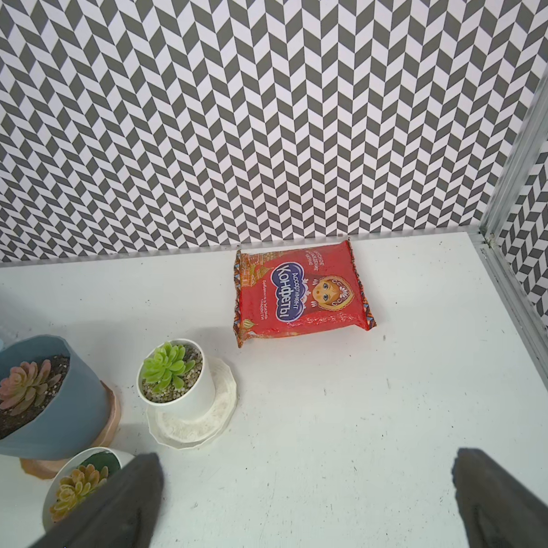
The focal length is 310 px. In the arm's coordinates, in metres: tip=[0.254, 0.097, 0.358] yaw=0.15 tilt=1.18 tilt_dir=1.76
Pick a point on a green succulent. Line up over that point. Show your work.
Green succulent: pixel (170, 366)
Where the gripper would land: (310, 543)
Gap right in the picture ≈ -0.173 m
Gap up in the picture ≈ 0.166 m
Picture right, in the arm's axes = (cos(yaw), sin(yaw)) = (cos(0.15), sin(0.15)) = (0.989, 0.149)
Picture up, in the arm's axes = (-sin(yaw), cos(yaw)) = (-0.149, 0.989)
Move = gap right × picture right + gap up × picture up = -0.173 × (0.989, 0.149) + 0.166 × (-0.149, 0.989) = (-0.196, 0.138) m
New position = tip + move = (0.254, 0.097) + (-0.196, 0.138) = (0.058, 0.235) m
Distance to move = √((-0.196)² + 0.138²) = 0.240 m
Lined up before the move (within 0.02 m)? 0.240 ≥ 0.02, so no
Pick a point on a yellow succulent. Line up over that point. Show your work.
Yellow succulent: pixel (79, 489)
Where the gripper would land: (310, 543)
Gap right in the picture ≈ -0.265 m
Gap up in the picture ≈ 0.041 m
Picture right, in the arm's axes = (cos(yaw), sin(yaw)) = (cos(0.15), sin(0.15)) = (0.989, 0.149)
Picture up, in the arm's axes = (-sin(yaw), cos(yaw)) = (-0.149, 0.989)
Move = gap right × picture right + gap up × picture up = -0.265 × (0.989, 0.149) + 0.041 × (-0.149, 0.989) = (-0.268, 0.001) m
New position = tip + move = (0.254, 0.097) + (-0.268, 0.001) = (-0.014, 0.098) m
Distance to move = √((-0.268)² + 0.001²) = 0.268 m
Lined up before the move (within 0.02 m)? 0.268 ≥ 0.02, so no
